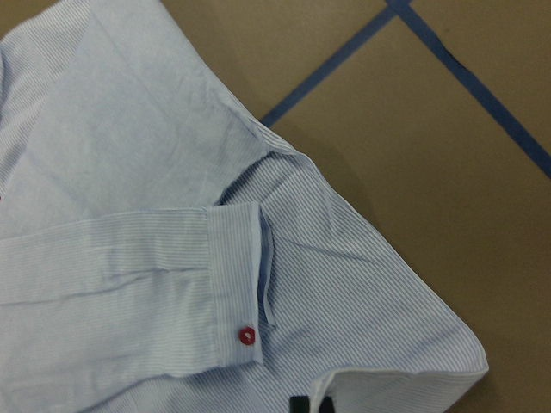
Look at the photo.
pixel (165, 238) or pixel (82, 26) nearer to camera pixel (165, 238)
Need to know if pixel (161, 370) is further from the camera than pixel (29, 196). (Y/N) N.
Which of the two, pixel (21, 15) or pixel (116, 194), is further from the camera? pixel (21, 15)
How far away from the viewer does pixel (256, 92) sit in inches? Digits only. 12.1
How far off is pixel (256, 92) from pixel (29, 196) in inches? Digits only. 9.0
Calculate the distance from pixel (161, 370) to pixel (82, 26). Give it in inches. Digits only. 11.8
